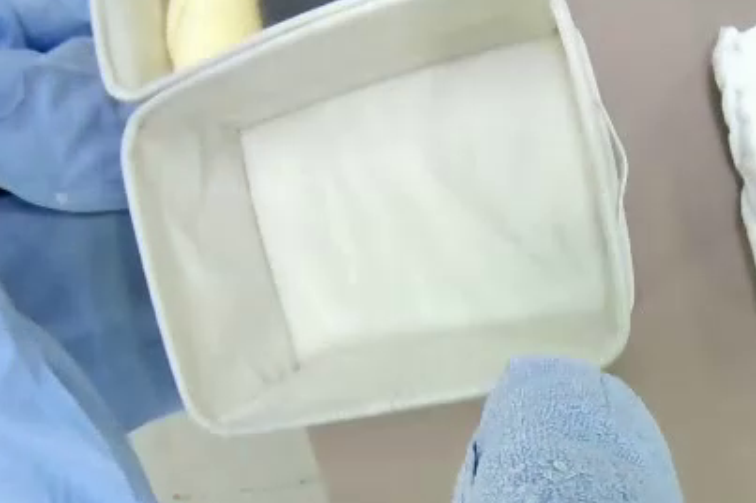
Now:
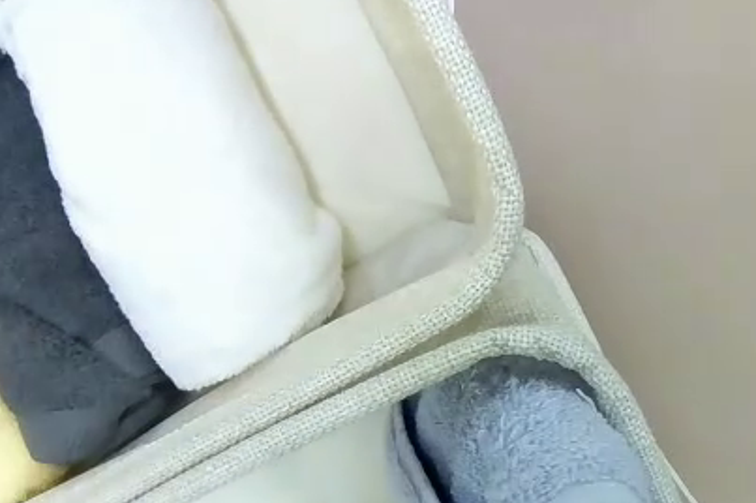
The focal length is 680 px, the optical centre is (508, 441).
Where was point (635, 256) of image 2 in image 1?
[634, 56]
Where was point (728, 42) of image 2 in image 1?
out of view
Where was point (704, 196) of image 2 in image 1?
[685, 31]
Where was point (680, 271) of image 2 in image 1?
[662, 71]
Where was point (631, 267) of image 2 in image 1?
[631, 62]
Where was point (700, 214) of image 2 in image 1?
[681, 41]
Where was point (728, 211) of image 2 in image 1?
[700, 43]
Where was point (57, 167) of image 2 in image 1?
out of view
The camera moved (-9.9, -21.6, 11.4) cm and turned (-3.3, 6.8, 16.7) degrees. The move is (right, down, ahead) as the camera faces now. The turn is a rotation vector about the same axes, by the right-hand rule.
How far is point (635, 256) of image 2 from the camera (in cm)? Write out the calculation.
In image 1: (634, 56)
Lens distortion: too large to triangulate
Depth ≈ 28.5 cm
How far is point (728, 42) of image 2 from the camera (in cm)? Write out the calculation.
In image 1: out of view, so can't triangulate
Depth ≈ 24.6 cm
